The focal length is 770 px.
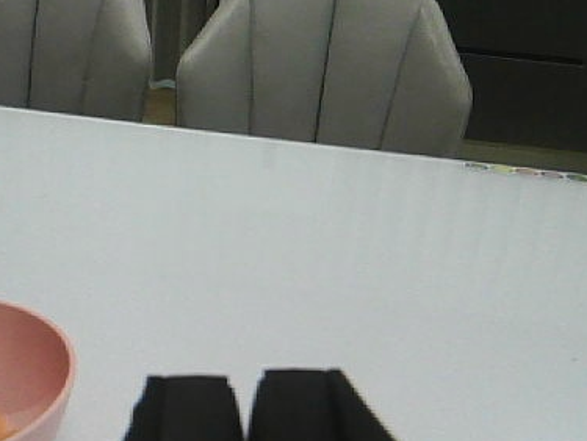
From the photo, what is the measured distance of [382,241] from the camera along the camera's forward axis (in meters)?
0.670

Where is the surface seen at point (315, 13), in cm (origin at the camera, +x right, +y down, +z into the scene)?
(3.6, -34.9, 130.7)

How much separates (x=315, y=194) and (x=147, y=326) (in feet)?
0.982

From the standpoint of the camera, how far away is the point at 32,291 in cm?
51.7

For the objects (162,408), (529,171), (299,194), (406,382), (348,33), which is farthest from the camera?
(348,33)

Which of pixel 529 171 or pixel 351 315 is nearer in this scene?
pixel 351 315

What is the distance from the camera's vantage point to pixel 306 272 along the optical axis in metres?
0.598

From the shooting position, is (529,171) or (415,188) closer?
(415,188)

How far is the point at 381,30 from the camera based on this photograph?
1.282 meters

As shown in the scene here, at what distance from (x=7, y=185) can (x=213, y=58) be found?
608 mm

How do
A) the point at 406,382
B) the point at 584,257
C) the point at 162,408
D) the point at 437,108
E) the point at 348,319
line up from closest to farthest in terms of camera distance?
the point at 162,408
the point at 406,382
the point at 348,319
the point at 584,257
the point at 437,108

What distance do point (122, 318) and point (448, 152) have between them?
0.811 m

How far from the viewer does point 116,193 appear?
0.699 metres

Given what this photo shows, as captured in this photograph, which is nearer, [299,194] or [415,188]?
[299,194]

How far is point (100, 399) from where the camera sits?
0.418 metres

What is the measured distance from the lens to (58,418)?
335mm

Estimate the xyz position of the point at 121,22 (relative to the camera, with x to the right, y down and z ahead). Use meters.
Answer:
(-0.288, -0.331, 1.272)

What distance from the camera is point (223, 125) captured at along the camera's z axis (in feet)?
4.159

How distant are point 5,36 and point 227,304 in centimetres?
101.0

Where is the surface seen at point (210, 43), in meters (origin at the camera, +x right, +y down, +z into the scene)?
(-0.133, -0.286, 1.232)

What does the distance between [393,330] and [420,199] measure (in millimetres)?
272

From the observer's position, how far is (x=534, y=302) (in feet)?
1.966

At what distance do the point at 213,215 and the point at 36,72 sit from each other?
2.729ft
